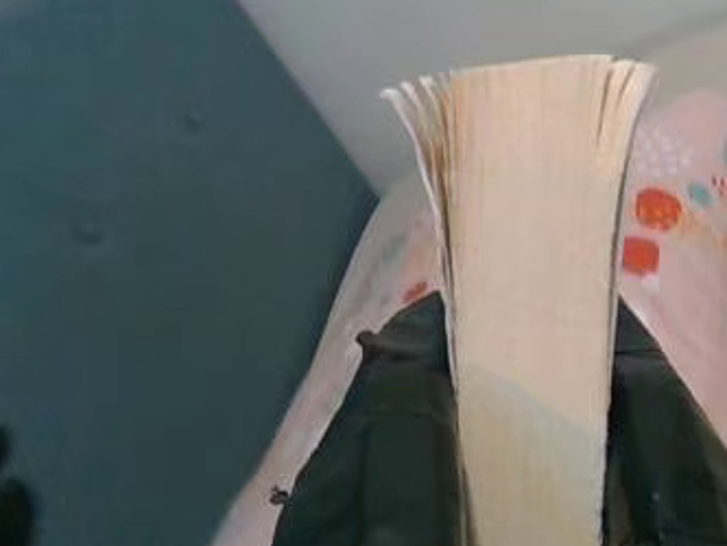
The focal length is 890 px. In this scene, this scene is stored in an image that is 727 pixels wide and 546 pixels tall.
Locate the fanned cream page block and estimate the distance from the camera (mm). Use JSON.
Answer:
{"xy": [529, 252], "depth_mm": 91}

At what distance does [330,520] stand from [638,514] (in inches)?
0.94

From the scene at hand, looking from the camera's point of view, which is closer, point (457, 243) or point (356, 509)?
point (356, 509)

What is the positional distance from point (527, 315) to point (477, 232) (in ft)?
0.04

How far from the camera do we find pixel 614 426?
0.265 feet

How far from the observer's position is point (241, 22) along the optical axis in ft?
3.52

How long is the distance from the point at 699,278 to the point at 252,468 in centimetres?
48.1

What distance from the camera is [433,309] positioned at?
0.11 m

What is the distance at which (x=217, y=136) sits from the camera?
0.96 m

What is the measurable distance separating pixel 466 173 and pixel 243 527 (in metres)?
0.72

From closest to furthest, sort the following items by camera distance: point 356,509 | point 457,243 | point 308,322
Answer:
point 356,509 → point 457,243 → point 308,322

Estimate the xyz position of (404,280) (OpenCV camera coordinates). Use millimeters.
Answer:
(28, 4, 614)

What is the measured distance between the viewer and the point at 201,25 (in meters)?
1.01

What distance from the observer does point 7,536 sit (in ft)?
0.67

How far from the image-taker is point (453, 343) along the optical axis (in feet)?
0.29

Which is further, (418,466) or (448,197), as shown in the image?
(448,197)

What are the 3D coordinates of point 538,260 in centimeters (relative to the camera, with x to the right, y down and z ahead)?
(1.8, -0.1, 9.0)

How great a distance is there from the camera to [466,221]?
0.312ft
